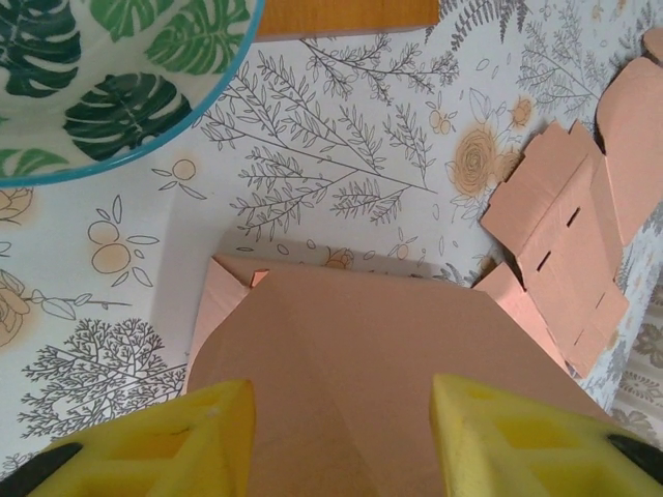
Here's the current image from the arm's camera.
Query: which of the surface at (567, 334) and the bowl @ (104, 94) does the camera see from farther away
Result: the surface at (567, 334)
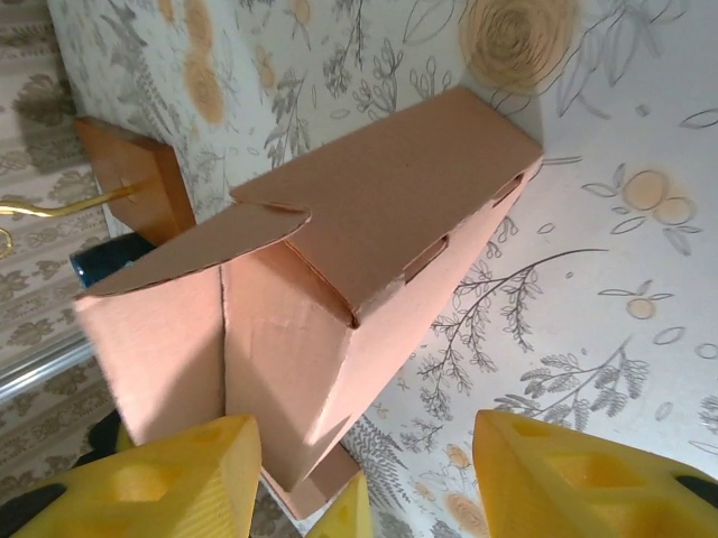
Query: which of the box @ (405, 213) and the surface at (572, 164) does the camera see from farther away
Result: the surface at (572, 164)
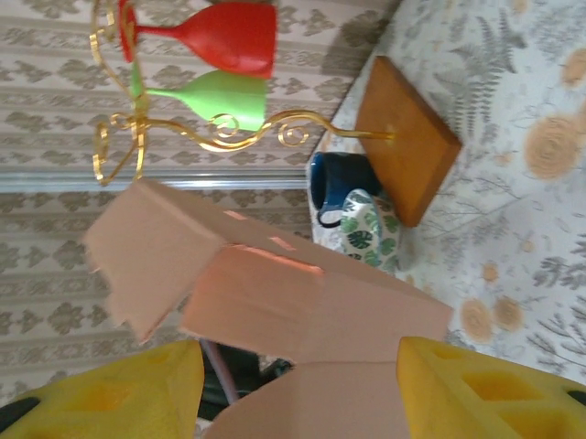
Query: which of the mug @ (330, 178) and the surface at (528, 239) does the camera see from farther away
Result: the mug @ (330, 178)
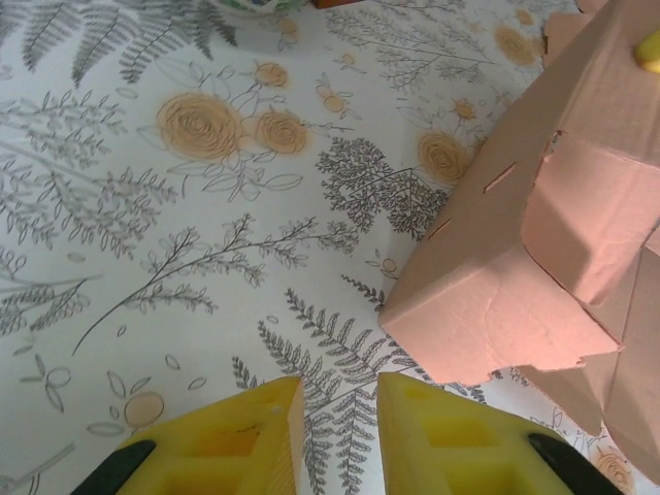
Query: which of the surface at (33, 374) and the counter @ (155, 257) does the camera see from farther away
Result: the counter @ (155, 257)
